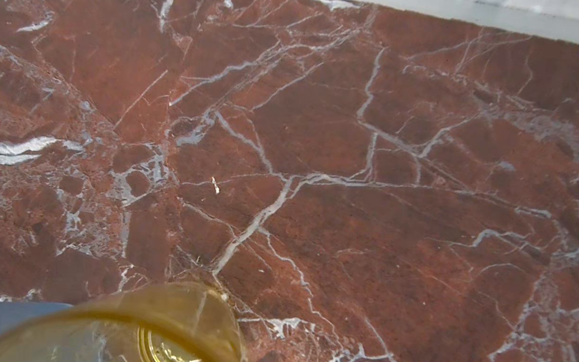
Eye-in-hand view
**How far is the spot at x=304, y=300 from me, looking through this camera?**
The depth is 7.9 inches.

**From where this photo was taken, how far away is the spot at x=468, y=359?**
I'd estimate 7.7 inches.

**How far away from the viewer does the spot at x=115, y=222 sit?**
The camera is 8.3 inches from the spot at x=115, y=222.

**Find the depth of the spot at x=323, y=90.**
Roughly 9.4 inches from the viewpoint.

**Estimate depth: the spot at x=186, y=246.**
8.2 inches.

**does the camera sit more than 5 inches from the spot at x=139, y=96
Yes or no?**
yes

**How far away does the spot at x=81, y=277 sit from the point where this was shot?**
Roughly 7.9 inches from the viewpoint.

